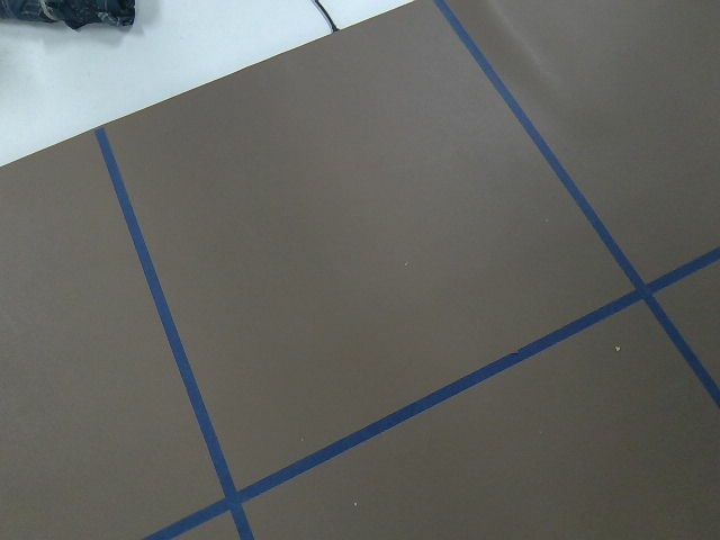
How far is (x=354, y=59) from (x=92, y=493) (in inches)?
19.42

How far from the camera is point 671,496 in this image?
0.422 metres

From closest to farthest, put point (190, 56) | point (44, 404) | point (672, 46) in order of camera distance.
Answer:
point (44, 404) → point (672, 46) → point (190, 56)

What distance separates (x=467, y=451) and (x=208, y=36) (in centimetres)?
63.3

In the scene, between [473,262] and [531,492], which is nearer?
[531,492]

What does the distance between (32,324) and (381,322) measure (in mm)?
326

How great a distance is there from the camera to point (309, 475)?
1.430 ft

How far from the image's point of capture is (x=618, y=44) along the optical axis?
57.1 cm

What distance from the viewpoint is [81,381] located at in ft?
1.531

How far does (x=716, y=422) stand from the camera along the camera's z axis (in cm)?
43.9

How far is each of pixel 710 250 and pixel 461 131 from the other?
0.860 feet

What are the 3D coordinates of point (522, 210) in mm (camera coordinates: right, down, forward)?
(158, -60, 509)

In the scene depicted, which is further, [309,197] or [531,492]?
[309,197]

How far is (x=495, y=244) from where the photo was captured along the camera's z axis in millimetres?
498

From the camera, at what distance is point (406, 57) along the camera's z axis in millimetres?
574

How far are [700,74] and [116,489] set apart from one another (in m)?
0.701

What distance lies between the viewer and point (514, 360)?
18.19 inches

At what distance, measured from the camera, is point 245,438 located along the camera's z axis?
0.447m

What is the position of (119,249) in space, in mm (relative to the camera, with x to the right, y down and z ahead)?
(-234, -22, 508)

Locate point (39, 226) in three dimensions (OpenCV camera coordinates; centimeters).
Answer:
(-31.9, -4.5, 51.9)

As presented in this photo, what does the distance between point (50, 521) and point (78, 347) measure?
14.6 cm

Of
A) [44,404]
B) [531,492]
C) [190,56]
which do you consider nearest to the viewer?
[531,492]
